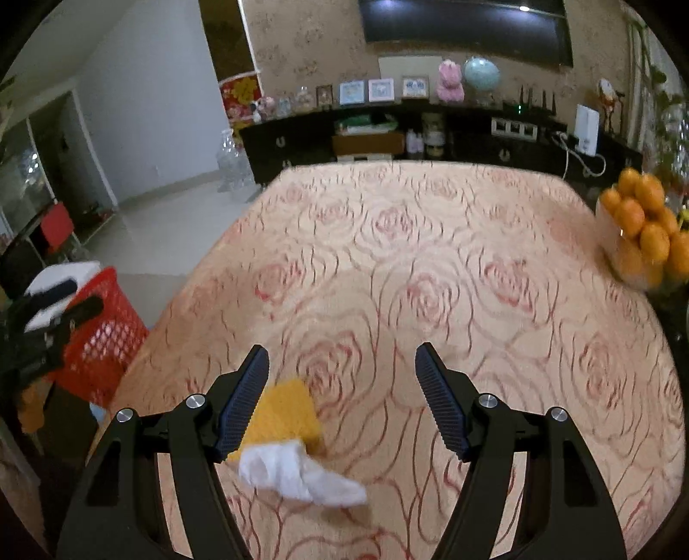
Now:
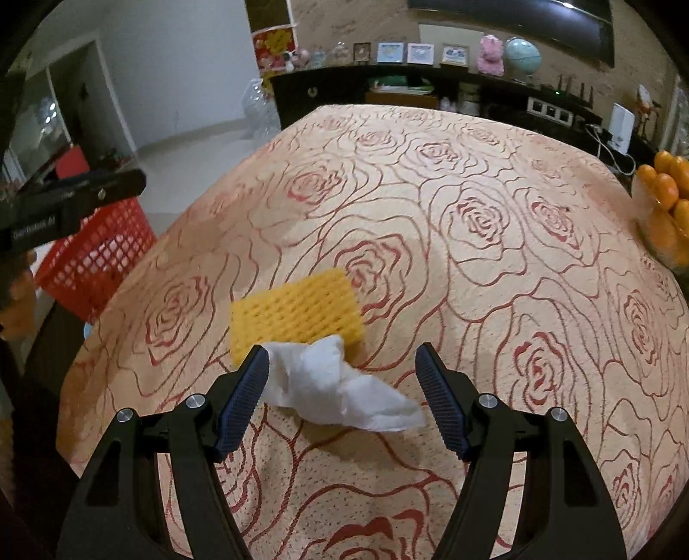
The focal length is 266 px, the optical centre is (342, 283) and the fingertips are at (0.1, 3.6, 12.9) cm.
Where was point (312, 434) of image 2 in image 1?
[290, 505]
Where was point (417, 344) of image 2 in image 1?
[366, 434]
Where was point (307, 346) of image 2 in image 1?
[278, 446]
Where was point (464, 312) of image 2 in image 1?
[406, 402]
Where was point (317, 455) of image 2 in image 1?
[295, 519]
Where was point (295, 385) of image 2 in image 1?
[273, 473]
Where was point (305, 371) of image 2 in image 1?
[275, 467]
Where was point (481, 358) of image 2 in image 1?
[419, 442]
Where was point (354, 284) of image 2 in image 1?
[313, 387]
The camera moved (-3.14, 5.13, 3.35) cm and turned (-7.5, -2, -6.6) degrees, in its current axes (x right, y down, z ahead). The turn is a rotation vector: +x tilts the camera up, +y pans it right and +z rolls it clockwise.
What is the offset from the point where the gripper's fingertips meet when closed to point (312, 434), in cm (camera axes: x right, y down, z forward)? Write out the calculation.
Match in image 1: (290, 505)
Lens distortion: too large to triangulate
Estimated depth ≈ 11.8 cm
Right of the camera ≈ -1.5 cm
Down from the camera ≈ 7.6 cm
From the fingertips = (right, down, depth) − fingertips = (-1.5, 7.6, 11.8) − (0.1, 3.6, 12.9) = (-1.6, 4.0, -1.1) cm
Between the fingers? no
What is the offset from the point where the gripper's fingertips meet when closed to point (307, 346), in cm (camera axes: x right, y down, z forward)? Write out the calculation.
Match in image 1: (278, 446)
Lens distortion: too large to triangulate
Estimated depth ≈ 12.4 cm
Right of the camera = (x − centre x) × depth / focal length = (307 − 342) × 12.4 / 266 = -1.6 cm
Down from the camera = (y − centre y) × depth / focal length = (346 − 283) × 12.4 / 266 = 2.9 cm
From the fingertips = (right, down, depth) − fingertips = (-1.6, 2.9, 12.4) − (0.1, 3.6, 12.9) = (-1.7, -0.7, -0.5) cm
Between the fingers? yes
